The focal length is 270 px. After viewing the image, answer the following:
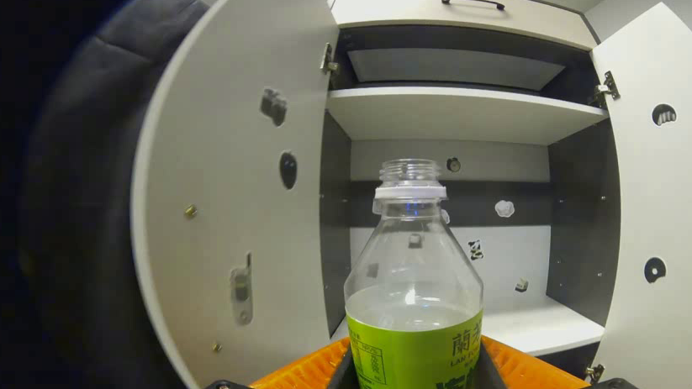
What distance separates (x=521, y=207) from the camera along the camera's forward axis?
0.507 meters

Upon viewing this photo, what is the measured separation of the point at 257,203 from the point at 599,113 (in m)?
0.516

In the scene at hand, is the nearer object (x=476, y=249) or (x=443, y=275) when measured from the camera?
(x=443, y=275)

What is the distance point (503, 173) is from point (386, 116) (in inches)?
12.11

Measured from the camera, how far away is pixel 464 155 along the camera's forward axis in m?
0.554

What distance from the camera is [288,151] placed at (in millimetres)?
265

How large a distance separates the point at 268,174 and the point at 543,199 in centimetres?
58.3

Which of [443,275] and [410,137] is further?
[410,137]

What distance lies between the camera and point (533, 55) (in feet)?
1.227

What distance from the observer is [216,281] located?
0.146 metres

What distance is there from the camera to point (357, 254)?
0.583 meters

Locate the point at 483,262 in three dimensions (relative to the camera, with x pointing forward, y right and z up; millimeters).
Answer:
(513, 295, -169)

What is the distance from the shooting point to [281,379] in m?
0.086

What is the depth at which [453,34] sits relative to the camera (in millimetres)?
379

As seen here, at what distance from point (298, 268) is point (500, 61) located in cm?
58.6

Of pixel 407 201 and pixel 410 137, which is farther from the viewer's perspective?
pixel 410 137

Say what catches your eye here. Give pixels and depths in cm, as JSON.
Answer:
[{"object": "open cabinet", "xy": [461, 116], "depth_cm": 42.6}, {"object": "uncapped green-labelled bottle", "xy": [413, 308], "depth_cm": 8.9}]

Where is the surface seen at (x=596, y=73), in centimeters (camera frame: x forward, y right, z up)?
(27.8, 41.9, 27.9)
